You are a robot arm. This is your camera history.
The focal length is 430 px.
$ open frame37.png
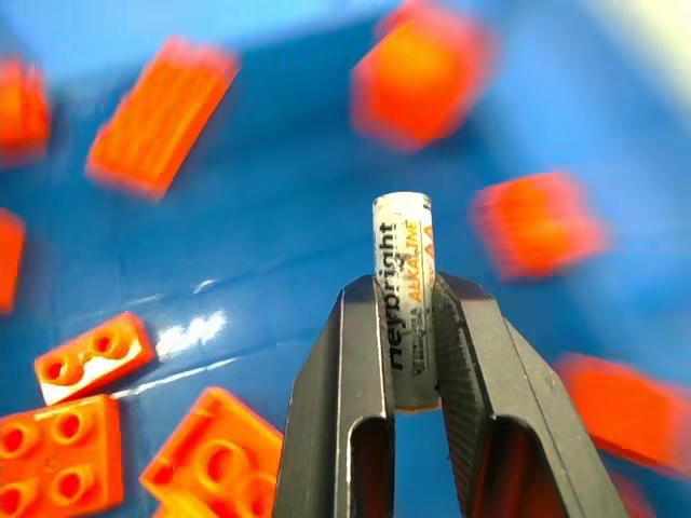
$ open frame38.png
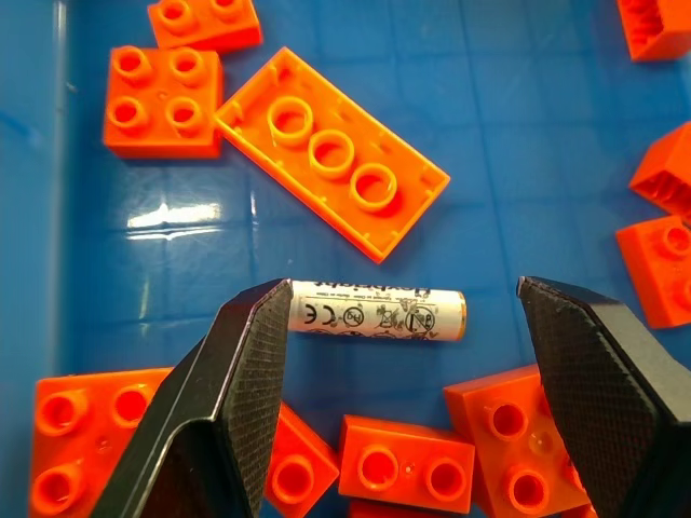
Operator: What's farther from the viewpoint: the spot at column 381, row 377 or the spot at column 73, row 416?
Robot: The spot at column 381, row 377
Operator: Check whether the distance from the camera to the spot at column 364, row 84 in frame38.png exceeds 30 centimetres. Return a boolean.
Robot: False
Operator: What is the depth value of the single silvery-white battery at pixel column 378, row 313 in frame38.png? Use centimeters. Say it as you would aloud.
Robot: Eleven centimetres
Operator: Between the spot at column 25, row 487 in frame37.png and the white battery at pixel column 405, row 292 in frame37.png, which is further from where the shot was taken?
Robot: The spot at column 25, row 487 in frame37.png
